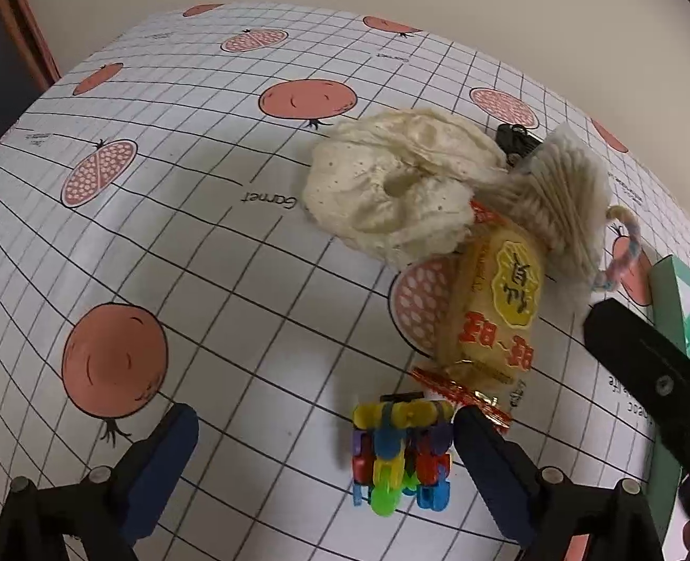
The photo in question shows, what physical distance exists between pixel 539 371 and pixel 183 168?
0.788 ft

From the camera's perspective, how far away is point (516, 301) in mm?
129

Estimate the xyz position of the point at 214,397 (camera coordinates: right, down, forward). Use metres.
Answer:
(-0.057, 0.051, 0.127)

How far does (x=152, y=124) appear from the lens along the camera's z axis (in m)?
0.200

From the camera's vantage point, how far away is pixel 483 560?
0.101 metres

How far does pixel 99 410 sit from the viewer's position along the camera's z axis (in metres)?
0.116

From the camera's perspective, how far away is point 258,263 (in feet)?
0.509

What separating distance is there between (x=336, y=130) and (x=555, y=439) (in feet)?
0.651

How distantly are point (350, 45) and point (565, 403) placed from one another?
348 mm

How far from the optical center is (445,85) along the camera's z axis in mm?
245

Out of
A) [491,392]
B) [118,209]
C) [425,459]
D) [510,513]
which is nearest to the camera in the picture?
[510,513]

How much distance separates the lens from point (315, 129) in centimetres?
20.0

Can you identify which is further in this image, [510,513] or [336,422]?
[336,422]

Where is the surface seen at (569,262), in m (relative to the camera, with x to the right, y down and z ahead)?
(0.122, -0.013, 0.144)

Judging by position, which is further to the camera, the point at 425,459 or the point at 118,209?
the point at 118,209

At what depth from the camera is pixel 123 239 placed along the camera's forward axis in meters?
0.156

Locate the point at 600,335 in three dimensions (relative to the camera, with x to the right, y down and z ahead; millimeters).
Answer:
(159, 28, 152)

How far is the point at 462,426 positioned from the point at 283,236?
12.1cm

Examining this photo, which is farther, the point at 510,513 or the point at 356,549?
the point at 356,549

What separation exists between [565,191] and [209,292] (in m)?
0.196

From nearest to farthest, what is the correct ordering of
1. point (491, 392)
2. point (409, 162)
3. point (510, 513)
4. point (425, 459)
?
point (510, 513) → point (425, 459) → point (491, 392) → point (409, 162)

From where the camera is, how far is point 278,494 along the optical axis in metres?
0.112

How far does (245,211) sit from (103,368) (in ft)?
0.370
